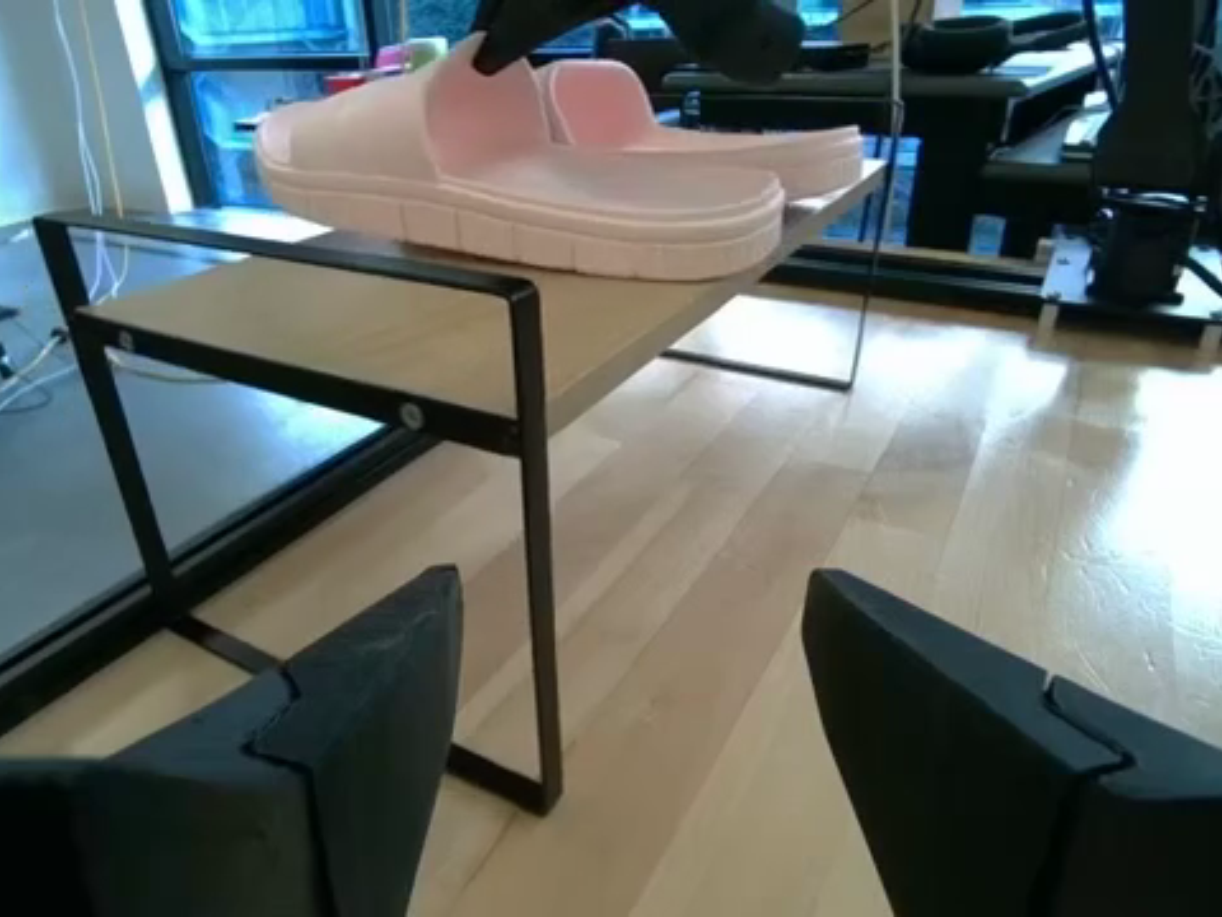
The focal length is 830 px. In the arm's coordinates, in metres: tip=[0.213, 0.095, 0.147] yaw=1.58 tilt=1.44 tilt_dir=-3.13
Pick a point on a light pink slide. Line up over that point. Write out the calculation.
Light pink slide: pixel (599, 87)
Where the gripper would land: below the image
Offset right in the image ≈ 0.009 m
Offset up in the image ≈ 0.369 m
Image right, in the arm's axes = (cos(yaw), sin(yaw)) = (cos(1.58), sin(1.58)) = (-0.009, 1.000)
Image up, in the arm's axes = (-sin(yaw), cos(yaw)) = (-1.000, -0.009)
Move = offset right * image right + offset up * image up = 0.009 * (-0.009, 1.000) + 0.369 * (-1.000, -0.009) = (-0.369, 0.006) m
Target = tip + move = (0.213, 0.095) + (-0.369, 0.006) = (-0.156, 0.101) m
Distance to move = sqrt((-0.369)^2 + 0.006^2) = 0.369 m
Lined up already (within 0.02 m)? 0.369 >= 0.02, so no
